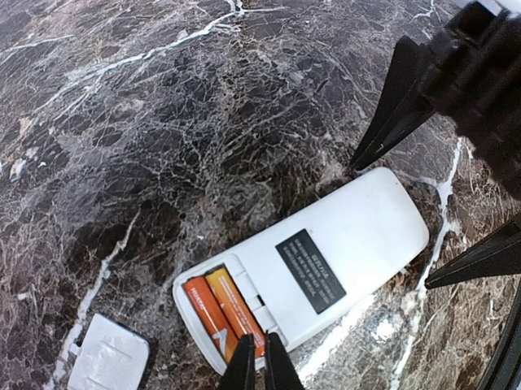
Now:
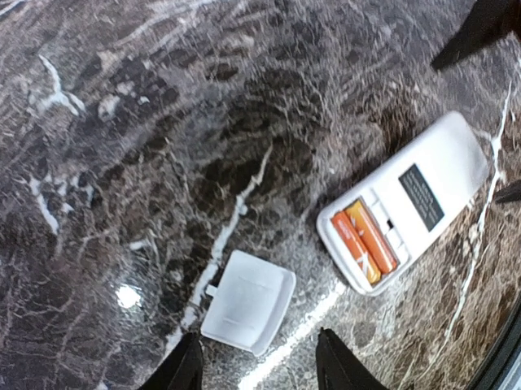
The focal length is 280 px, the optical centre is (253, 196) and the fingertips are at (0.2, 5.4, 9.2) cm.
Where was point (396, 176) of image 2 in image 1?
[273, 244]
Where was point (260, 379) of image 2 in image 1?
out of view
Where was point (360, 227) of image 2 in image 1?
[221, 298]
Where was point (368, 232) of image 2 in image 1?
[229, 306]
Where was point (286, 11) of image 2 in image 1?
[183, 70]
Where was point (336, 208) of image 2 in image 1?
[191, 274]
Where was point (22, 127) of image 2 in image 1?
out of view
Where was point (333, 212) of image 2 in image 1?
[186, 278]
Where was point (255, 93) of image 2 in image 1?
[132, 156]
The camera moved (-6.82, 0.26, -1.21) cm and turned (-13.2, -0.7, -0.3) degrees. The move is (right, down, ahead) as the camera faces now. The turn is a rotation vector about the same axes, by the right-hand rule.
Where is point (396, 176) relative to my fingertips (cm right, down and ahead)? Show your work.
Same point in image 1: (273, 244)
Lens distortion: too large to triangulate
Estimated depth ~ 13.6 cm
Right of the camera ~ 7.6 cm
Down from the camera ~ -1.0 cm
Offset = (right, down, depth) - fingertips = (7.6, -1.0, 13.6) - (0.2, 5.4, 9.2) = (7.4, -6.4, 4.4) cm
Between the fingers? no
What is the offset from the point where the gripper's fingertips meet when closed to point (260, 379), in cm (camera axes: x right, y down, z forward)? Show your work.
Same point in image 1: out of view, so can't triangulate
Estimated depth ~ 13.3 cm
Right of the camera ~ 0.4 cm
Down from the camera ~ 10.2 cm
Offset = (right, down, depth) - fingertips = (0.4, 10.2, 13.3) - (0.2, 5.4, 9.2) = (0.2, 4.8, 4.1) cm
Between the fingers? no
